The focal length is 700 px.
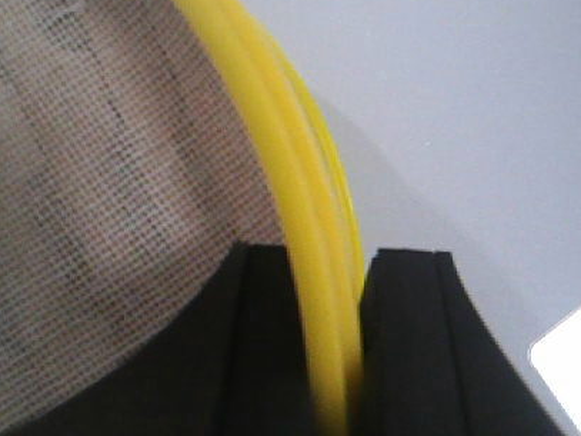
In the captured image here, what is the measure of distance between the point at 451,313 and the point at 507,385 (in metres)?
0.015

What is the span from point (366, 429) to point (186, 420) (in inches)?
0.81

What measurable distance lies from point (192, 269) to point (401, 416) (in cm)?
8.6

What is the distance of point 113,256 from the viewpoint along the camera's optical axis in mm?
159

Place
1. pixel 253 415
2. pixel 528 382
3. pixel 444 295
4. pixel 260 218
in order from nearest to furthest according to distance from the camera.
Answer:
pixel 253 415 → pixel 444 295 → pixel 260 218 → pixel 528 382

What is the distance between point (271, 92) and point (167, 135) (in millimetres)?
72

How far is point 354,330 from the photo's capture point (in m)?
0.091

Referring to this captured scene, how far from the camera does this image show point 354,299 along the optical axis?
9.3 centimetres

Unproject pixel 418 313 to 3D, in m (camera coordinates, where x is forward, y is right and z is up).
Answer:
(0.097, 0.018, -0.013)

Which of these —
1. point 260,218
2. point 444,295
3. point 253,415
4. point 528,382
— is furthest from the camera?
point 528,382

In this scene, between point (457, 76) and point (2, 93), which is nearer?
point (2, 93)

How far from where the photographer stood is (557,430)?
0.250 feet

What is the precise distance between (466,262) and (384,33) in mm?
82

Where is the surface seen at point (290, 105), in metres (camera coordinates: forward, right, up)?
(0.091, 0.000, 0.015)

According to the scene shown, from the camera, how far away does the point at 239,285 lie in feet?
0.334

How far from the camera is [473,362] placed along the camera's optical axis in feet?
0.286

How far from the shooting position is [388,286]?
0.103m

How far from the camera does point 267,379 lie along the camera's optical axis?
0.280ft

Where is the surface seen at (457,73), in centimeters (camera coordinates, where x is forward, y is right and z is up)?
(23.4, 5.7, 4.9)

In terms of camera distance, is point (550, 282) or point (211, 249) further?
point (550, 282)

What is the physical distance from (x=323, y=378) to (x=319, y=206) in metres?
0.021

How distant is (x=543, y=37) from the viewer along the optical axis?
23.5cm

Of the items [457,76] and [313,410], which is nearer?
[313,410]
